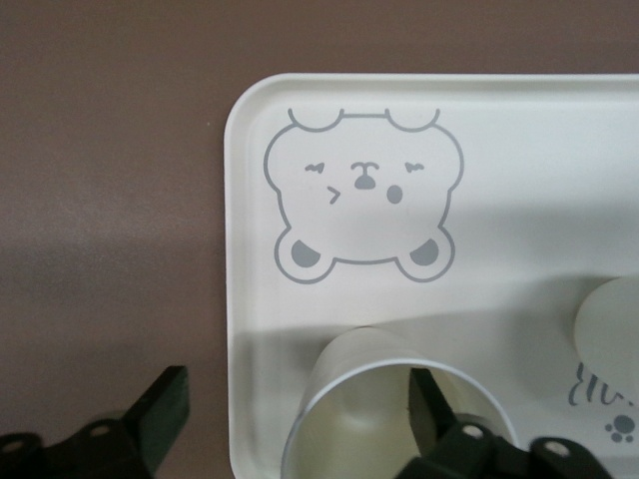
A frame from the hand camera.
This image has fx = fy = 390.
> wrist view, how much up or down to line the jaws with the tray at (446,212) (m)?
Up 0.08 meters
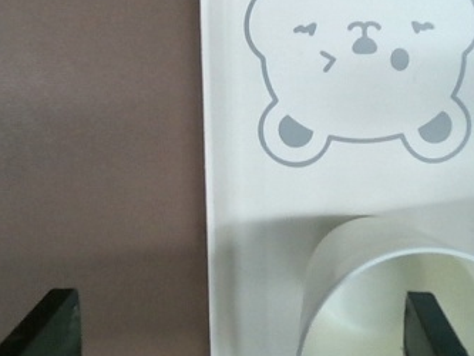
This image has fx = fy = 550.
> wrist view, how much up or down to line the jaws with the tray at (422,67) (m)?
Up 0.08 meters
